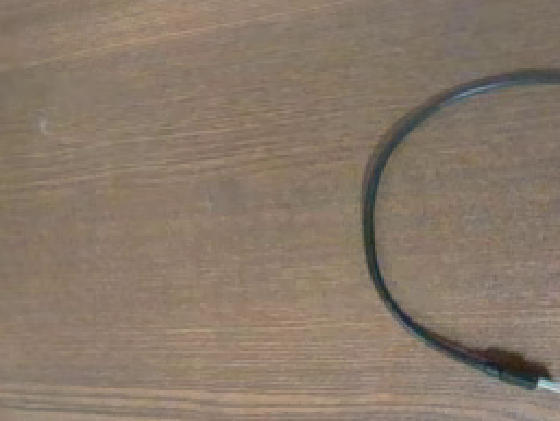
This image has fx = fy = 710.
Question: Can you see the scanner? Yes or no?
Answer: no

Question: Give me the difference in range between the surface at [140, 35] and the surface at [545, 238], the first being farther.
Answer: 6.7 centimetres

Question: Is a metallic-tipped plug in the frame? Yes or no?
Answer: yes

